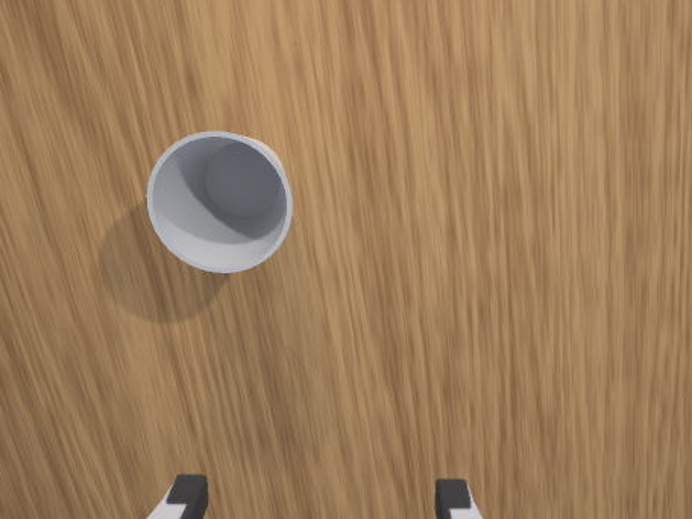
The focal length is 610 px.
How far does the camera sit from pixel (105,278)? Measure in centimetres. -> about 44.5 centimetres
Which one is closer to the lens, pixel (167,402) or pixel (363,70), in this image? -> pixel (363,70)
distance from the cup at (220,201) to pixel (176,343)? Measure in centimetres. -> about 11.8 centimetres
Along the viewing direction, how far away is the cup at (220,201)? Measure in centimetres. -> about 42.2 centimetres
